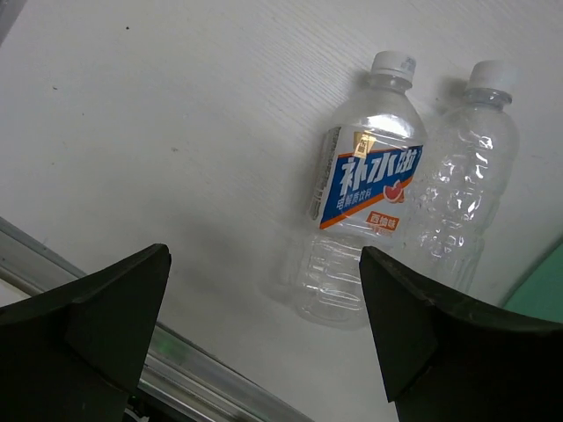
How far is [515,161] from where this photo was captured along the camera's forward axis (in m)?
0.286

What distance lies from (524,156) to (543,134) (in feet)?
0.073

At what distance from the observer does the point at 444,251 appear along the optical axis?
0.296 m

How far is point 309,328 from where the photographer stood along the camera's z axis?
309 mm

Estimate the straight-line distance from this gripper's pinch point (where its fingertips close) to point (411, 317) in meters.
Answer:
0.071

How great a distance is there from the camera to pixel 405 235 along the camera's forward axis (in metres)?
0.294

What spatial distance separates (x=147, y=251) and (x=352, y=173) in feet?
0.457

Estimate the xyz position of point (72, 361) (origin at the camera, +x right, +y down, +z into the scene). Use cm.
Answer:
(-4.9, 3.5, 8.2)

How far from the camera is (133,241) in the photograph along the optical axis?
29.3 cm

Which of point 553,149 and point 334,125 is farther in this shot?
point 553,149

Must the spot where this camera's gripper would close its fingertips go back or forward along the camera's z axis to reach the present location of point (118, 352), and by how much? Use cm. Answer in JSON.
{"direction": "back", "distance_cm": 4.4}

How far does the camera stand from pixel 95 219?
0.289 metres

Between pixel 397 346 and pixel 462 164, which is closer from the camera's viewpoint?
pixel 397 346

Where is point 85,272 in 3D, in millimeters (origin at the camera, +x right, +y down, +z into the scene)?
(-164, 50, 297)

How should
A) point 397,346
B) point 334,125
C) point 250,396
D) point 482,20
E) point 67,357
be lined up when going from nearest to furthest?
1. point 67,357
2. point 397,346
3. point 334,125
4. point 482,20
5. point 250,396

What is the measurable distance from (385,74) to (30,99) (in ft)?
0.894

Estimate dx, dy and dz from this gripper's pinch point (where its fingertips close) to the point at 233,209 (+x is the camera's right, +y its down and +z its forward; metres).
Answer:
(-0.029, -0.021, 0.140)

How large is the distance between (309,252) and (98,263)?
0.183 m

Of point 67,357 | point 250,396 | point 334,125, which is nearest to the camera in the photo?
point 67,357

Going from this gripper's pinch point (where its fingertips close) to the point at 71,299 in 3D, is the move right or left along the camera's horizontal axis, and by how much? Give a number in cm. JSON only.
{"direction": "left", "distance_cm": 4.6}

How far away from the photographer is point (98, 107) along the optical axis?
273 millimetres

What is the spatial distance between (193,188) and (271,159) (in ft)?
0.224

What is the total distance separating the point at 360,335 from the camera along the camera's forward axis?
0.311 metres

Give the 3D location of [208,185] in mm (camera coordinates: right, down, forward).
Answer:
(-55, -23, 286)

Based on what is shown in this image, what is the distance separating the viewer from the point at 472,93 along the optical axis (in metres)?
0.253

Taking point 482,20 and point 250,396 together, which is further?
point 250,396

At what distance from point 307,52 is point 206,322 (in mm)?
242
